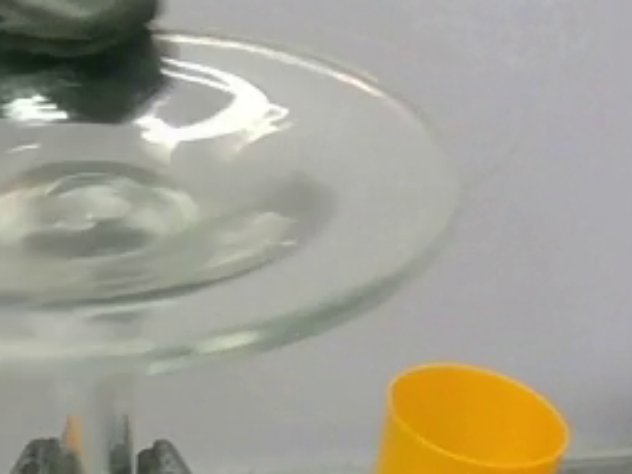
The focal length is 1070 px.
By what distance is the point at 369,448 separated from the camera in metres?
0.82

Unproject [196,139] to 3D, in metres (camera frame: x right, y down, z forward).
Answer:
(-0.014, -0.011, 0.118)

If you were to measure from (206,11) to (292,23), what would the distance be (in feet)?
0.18

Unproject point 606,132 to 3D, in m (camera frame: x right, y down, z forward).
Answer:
(0.187, -0.068, 0.768)

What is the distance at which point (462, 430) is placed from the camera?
55.3cm

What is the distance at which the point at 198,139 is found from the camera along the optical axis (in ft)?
0.39

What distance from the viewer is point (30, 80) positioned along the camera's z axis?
125mm

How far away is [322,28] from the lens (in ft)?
2.19

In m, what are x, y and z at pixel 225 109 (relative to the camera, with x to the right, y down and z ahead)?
(-0.011, -0.014, 0.123)

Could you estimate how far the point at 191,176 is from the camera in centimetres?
11.4

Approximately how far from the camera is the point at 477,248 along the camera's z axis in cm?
77.4

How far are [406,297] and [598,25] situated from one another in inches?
8.31

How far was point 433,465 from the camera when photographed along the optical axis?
1.576ft

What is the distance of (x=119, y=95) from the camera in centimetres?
12.3
